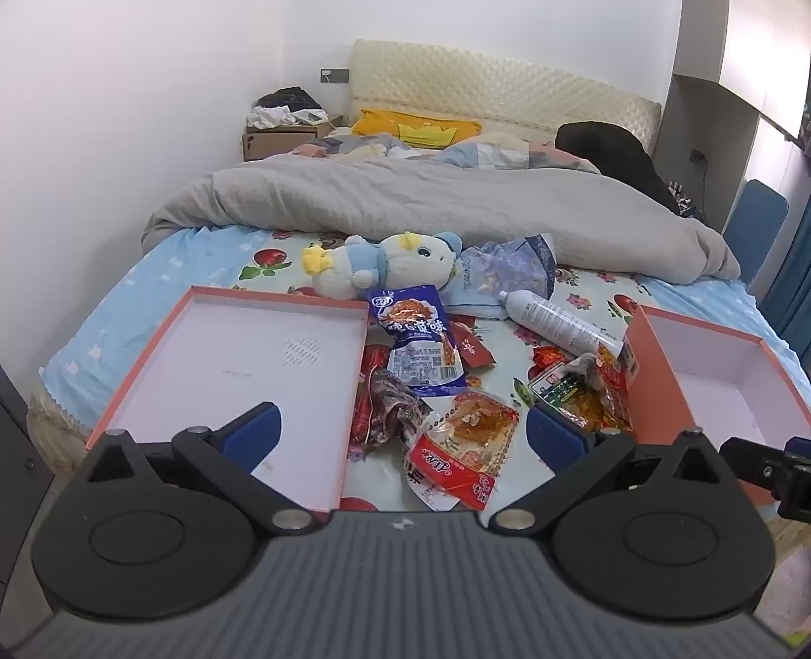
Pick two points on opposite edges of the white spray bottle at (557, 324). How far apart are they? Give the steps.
Real size ≈ 5.5 cm
Opposite edges: (549, 341), (565, 311)
Apparent size = √((565 - 549)² + (341 - 311)²) = 34 px
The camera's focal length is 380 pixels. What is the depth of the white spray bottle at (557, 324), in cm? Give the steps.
Depth = focal length · real size / apparent size = 380 · 5.5 / 34 = 61.5 cm
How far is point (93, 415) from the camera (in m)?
0.384
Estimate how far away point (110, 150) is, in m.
0.835
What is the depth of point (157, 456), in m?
0.077
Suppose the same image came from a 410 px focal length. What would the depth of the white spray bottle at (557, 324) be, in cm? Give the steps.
Depth = focal length · real size / apparent size = 410 · 5.5 / 34 = 66.3 cm
